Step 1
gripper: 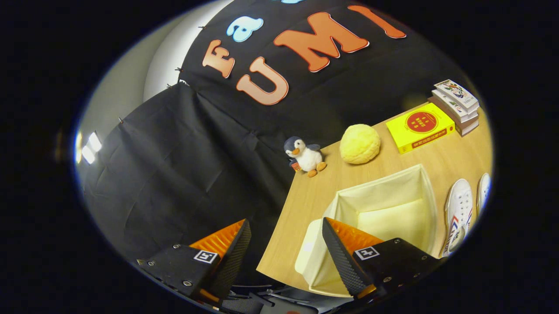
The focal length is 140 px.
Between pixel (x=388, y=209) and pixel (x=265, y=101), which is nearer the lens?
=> Pixel (x=388, y=209) sits closer.
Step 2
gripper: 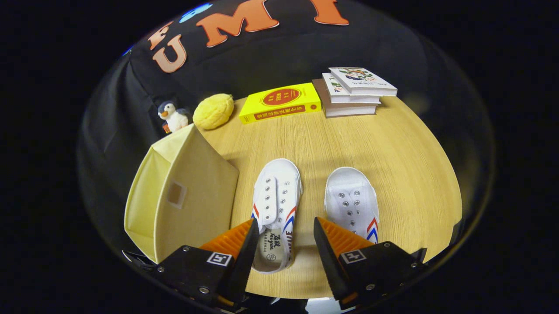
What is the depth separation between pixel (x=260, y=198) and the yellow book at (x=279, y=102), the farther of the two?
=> 20.3 cm.
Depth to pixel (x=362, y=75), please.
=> Its depth is about 34.5 cm.
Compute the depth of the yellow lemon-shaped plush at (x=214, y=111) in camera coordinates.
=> Approximately 42.5 cm.
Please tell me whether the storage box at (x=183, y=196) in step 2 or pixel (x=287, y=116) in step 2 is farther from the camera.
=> It's pixel (x=287, y=116) in step 2.
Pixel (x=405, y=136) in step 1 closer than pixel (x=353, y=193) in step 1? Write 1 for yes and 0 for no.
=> 0
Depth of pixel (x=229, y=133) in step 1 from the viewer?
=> It's roughly 93.4 cm from the lens.
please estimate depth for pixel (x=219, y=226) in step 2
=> Looks like 21.9 cm.
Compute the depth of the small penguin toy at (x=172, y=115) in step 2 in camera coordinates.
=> 48.2 cm, roughly.
